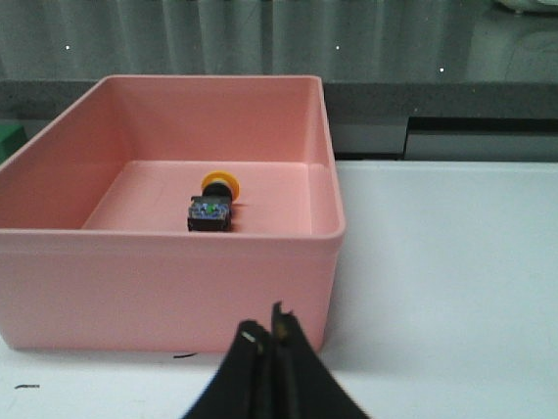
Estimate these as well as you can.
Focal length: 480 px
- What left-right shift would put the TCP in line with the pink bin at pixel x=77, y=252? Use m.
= 0.109 to the left
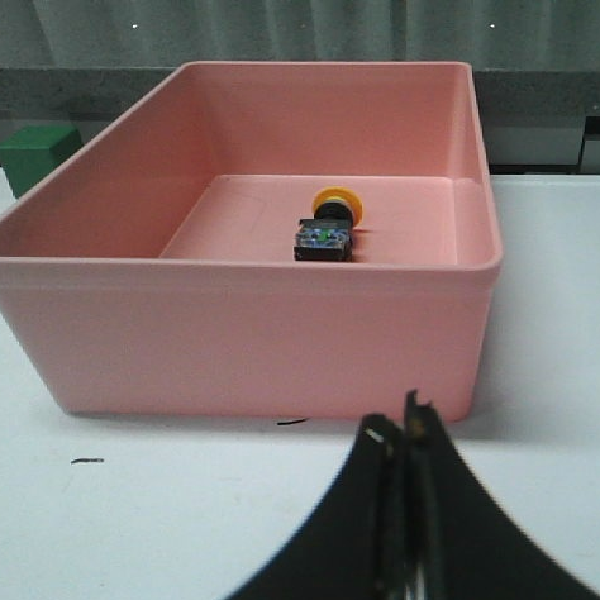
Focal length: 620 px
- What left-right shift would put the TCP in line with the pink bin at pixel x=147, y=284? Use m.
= 0.109 to the left
